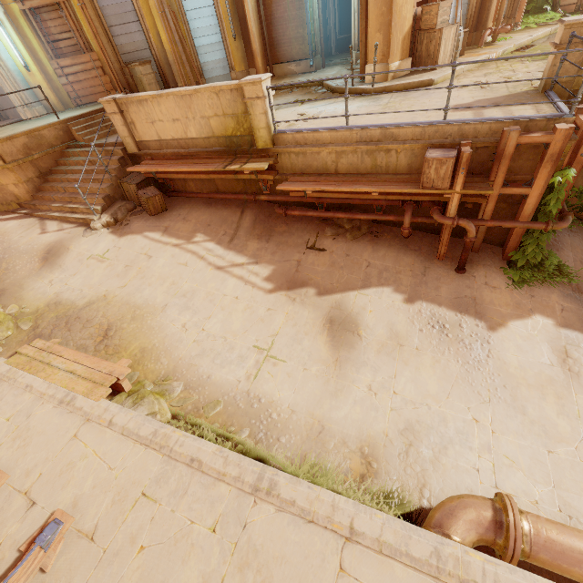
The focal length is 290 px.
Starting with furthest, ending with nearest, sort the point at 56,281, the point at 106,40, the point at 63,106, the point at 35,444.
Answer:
the point at 63,106 → the point at 106,40 → the point at 56,281 → the point at 35,444

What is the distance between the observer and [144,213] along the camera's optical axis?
9.31 metres

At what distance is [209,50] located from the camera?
41.1 feet

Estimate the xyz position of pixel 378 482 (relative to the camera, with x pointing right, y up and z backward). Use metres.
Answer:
(1.32, -2.89, -4.42)

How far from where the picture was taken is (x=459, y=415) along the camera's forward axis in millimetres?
5180

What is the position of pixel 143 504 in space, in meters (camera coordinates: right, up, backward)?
(-1.85, -2.66, -3.65)

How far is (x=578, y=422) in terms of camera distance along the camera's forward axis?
5004 mm

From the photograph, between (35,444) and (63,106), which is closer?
(35,444)

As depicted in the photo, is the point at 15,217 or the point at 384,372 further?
the point at 15,217

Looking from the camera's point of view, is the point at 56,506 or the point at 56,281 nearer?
the point at 56,506

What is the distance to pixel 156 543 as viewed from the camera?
3344 millimetres

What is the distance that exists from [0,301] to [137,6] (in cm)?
1174

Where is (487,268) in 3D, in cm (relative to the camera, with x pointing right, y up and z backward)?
(471, 56, -700)

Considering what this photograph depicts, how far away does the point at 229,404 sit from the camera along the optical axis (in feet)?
17.4

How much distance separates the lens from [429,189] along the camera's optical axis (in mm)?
6180

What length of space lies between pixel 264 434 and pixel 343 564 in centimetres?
220

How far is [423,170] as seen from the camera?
6020mm

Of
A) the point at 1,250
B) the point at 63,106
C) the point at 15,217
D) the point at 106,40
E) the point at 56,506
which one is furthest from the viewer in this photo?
the point at 63,106

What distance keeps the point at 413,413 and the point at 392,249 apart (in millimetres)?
4054

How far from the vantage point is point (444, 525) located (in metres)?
3.59

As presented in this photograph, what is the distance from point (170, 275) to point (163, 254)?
87cm

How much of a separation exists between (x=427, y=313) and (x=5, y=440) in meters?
7.99

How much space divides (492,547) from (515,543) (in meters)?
0.32
